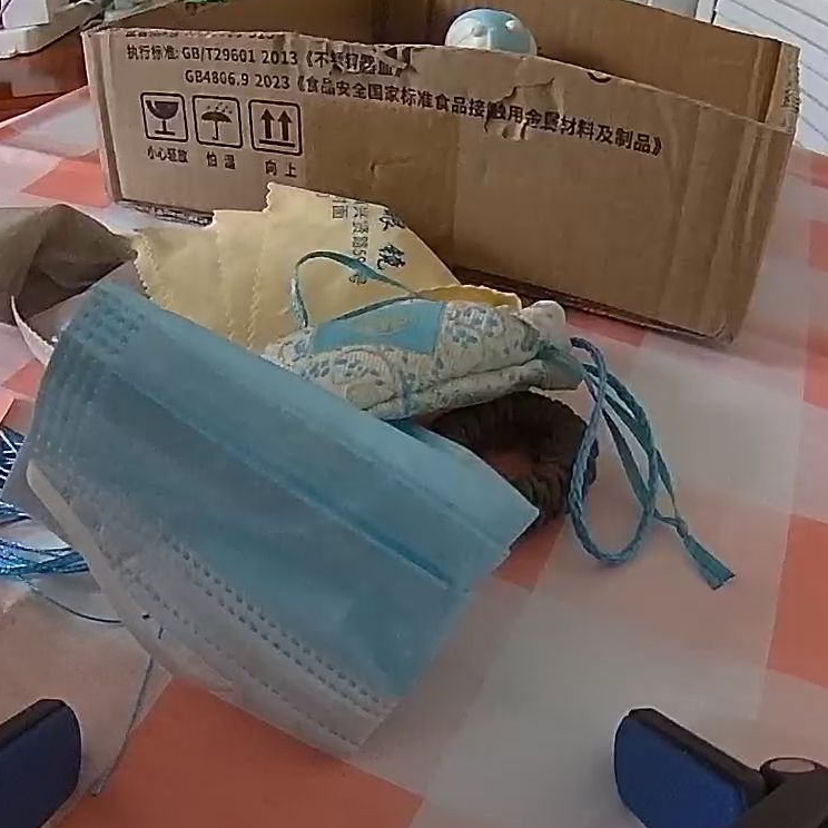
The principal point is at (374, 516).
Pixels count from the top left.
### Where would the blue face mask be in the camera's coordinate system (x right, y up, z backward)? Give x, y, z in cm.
-1.5, 0.3, -13.5

